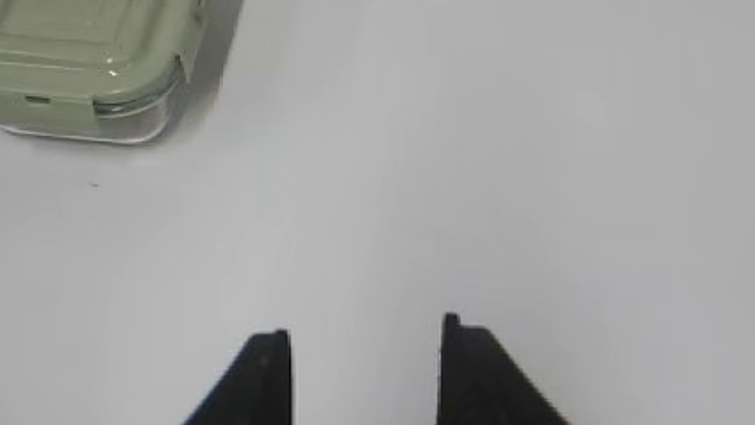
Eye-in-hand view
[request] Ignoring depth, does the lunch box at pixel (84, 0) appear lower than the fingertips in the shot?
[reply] No.
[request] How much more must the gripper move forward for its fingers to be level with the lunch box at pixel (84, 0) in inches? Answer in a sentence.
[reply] For the fingertips to be even with the lunch box, the arm must advance 11.4 in.
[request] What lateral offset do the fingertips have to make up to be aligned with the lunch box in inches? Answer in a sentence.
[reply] Seen from the wrist camera, the lunch box is offset from the fingertips by 4.6 in to the left.
